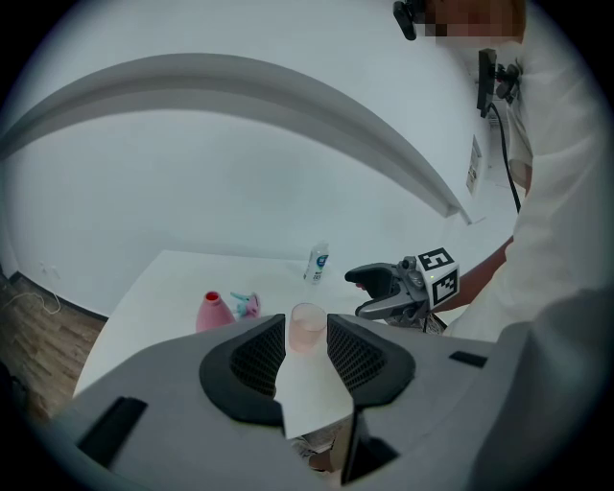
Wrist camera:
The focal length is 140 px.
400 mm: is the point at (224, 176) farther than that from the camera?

Yes.

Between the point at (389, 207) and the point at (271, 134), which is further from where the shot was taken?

The point at (389, 207).

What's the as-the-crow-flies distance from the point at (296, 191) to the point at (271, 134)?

266 mm.

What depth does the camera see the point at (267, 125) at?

479 mm.

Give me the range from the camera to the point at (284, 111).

474 mm.

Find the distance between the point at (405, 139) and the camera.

532 mm.

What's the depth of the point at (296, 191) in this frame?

635 mm.

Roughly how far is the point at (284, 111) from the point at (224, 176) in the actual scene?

373 mm.

